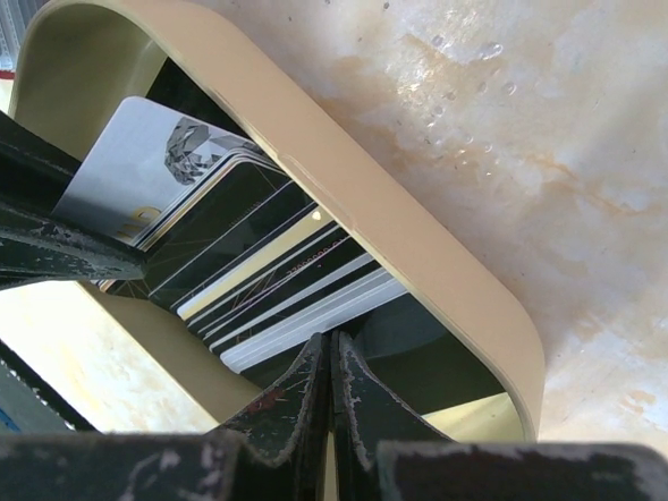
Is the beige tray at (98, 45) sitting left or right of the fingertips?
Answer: Left for the beige tray at (98, 45).
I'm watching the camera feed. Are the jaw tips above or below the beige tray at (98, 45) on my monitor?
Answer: The jaw tips appear below the beige tray at (98, 45) in the photo.
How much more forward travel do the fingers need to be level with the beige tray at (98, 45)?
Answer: The beige tray at (98, 45): 7.0cm.
